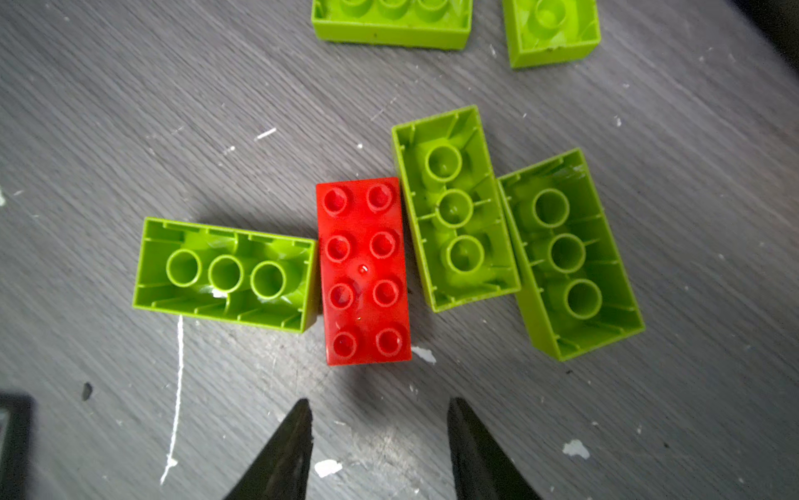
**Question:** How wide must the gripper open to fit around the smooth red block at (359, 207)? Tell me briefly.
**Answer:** Somewhere near 3 centimeters.

